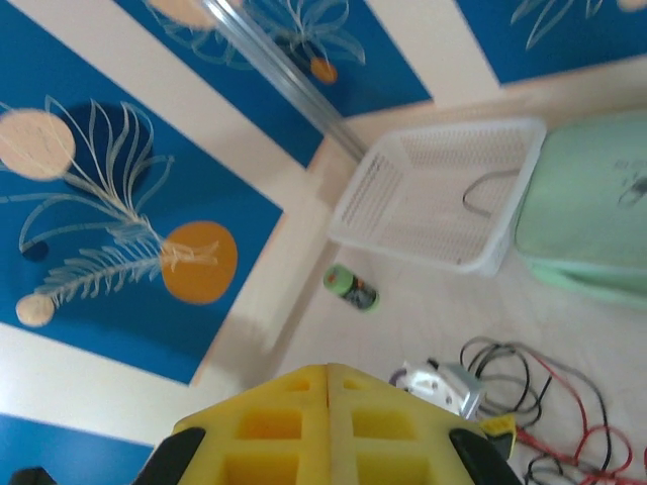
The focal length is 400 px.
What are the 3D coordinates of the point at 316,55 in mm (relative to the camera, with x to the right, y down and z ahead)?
(-9, -360, 758)

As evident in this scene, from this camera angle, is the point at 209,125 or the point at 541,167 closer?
the point at 541,167

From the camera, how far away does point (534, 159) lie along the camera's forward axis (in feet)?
1.792

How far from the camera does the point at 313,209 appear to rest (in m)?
0.936

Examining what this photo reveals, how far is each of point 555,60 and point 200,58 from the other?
0.589m

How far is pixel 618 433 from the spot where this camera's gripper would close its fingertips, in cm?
48.7

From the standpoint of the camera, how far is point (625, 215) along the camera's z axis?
44.7cm

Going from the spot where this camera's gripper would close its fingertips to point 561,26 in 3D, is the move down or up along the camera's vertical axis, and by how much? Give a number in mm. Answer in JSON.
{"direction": "up", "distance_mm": 306}

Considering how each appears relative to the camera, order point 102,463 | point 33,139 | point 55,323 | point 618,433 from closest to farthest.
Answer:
1. point 618,433
2. point 33,139
3. point 55,323
4. point 102,463

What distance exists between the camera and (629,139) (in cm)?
48.0

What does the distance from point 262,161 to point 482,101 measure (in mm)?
438

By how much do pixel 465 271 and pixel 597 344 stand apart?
174mm

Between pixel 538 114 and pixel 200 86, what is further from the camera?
pixel 200 86

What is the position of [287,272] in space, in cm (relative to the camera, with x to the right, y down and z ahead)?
(-7.7, 6.8, 90.9)

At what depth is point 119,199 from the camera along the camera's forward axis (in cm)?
67.8

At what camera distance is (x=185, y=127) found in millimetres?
734

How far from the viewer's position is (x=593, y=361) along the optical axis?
469 millimetres

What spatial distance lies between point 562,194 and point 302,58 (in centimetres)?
53.9

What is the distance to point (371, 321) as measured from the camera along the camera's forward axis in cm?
72.8

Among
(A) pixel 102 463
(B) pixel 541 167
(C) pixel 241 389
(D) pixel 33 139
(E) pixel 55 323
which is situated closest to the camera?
(B) pixel 541 167

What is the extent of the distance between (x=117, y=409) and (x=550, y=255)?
742 mm

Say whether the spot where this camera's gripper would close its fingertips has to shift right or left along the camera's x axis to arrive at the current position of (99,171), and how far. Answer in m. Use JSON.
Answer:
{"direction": "left", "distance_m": 0.371}

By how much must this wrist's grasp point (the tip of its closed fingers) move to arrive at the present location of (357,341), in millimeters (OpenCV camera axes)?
(64, 147, 634)

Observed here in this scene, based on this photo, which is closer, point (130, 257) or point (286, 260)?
point (130, 257)

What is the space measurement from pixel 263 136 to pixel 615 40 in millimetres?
597

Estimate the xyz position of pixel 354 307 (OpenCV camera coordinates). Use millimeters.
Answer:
(64, 127, 776)

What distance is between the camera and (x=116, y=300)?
69.1 cm
